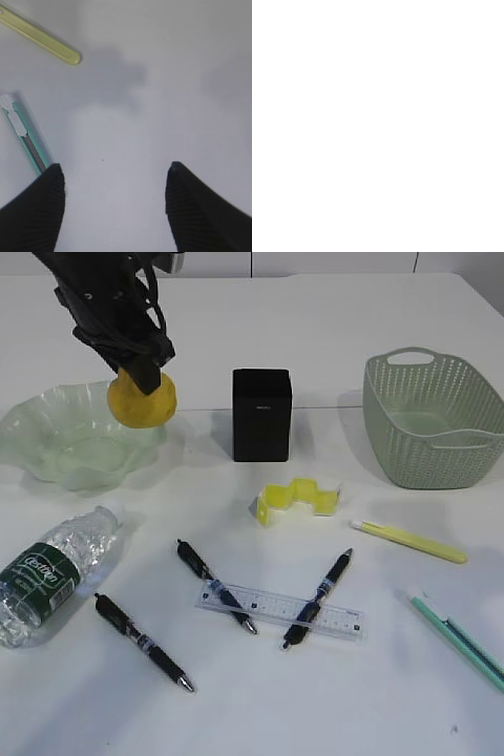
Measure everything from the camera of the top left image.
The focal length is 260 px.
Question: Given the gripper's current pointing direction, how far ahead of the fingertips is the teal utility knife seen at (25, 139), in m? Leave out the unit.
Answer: 0.141

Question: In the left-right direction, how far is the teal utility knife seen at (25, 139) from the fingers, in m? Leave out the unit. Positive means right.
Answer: -0.091

